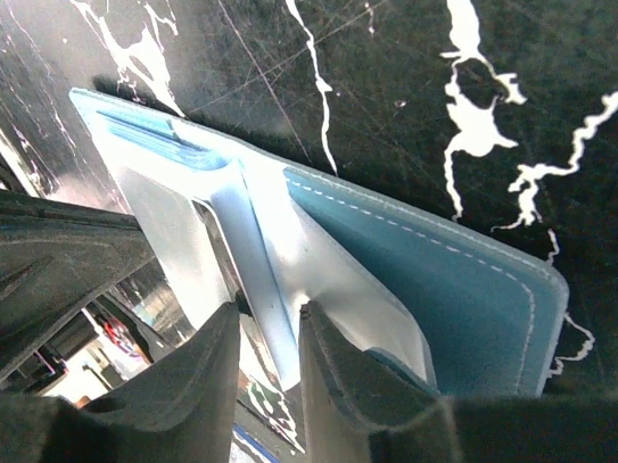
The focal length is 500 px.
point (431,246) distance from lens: 9.3 cm
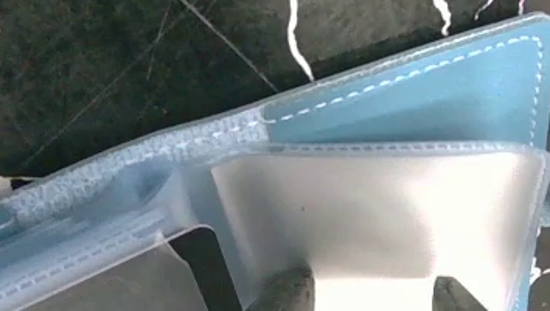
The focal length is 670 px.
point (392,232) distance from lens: 14.2 cm
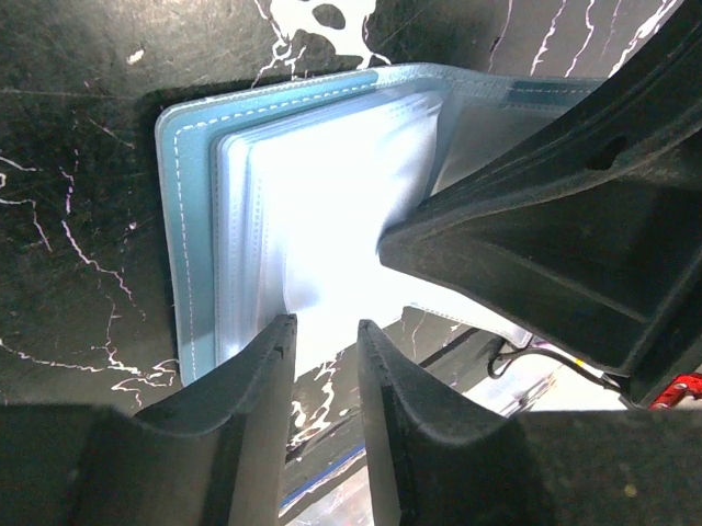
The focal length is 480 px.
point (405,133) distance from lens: 12.9 cm
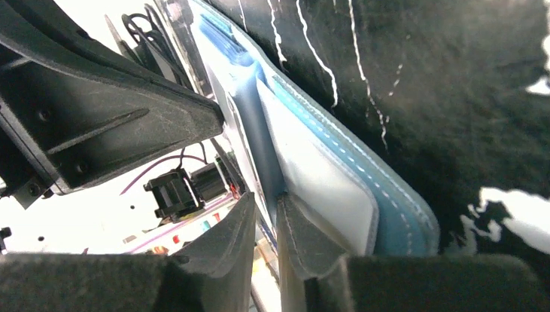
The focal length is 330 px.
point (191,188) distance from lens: 55.2 cm
